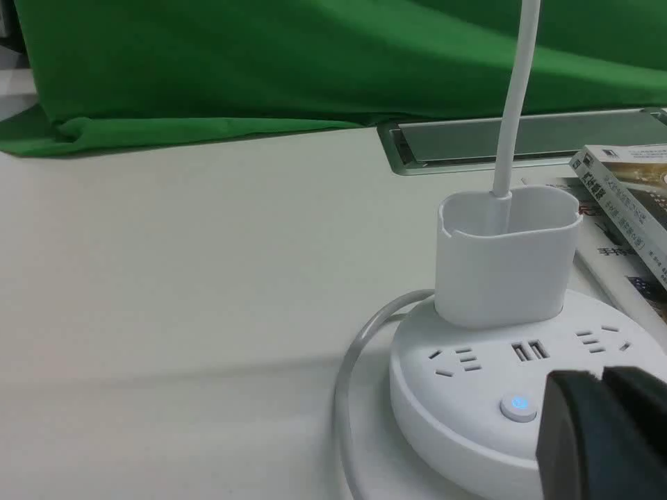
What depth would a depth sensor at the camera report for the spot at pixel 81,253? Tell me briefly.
Somewhere near 46.2 cm.

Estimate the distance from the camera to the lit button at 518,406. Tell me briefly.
Estimated at 27.2 cm.

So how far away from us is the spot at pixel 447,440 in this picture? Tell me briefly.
That's 27.0 cm.

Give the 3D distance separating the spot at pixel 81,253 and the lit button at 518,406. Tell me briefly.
~33.1 cm

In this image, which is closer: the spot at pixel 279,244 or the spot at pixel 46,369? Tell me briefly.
It looks like the spot at pixel 46,369 is nearer.

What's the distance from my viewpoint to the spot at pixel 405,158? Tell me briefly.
Roughly 56.2 cm from the viewpoint.

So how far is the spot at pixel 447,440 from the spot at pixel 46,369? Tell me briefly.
Estimated: 23.3 cm.

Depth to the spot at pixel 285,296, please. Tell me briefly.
I'd estimate 40.7 cm.

